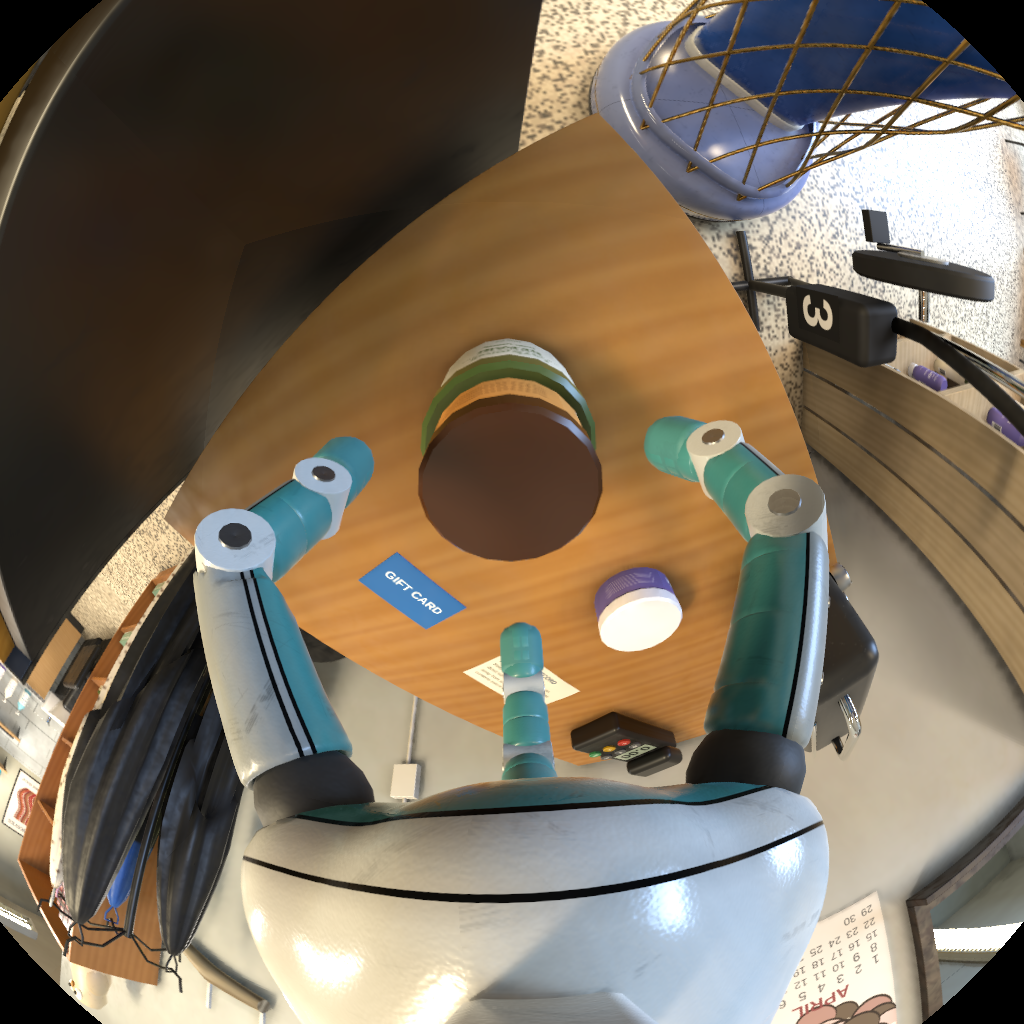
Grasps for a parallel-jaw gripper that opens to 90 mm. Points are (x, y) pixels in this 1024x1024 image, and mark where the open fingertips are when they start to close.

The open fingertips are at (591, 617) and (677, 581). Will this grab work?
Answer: Yes

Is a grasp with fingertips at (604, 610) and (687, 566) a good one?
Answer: No

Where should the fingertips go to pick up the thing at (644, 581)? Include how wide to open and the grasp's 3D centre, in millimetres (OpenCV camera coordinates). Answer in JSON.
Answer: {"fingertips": [[587, 616], [680, 583]], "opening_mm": 90, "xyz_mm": [109, 79, 337]}

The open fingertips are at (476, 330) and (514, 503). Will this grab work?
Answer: No

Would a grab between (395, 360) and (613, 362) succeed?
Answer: No

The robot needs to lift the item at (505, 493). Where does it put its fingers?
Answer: [[410, 460], [605, 453]]

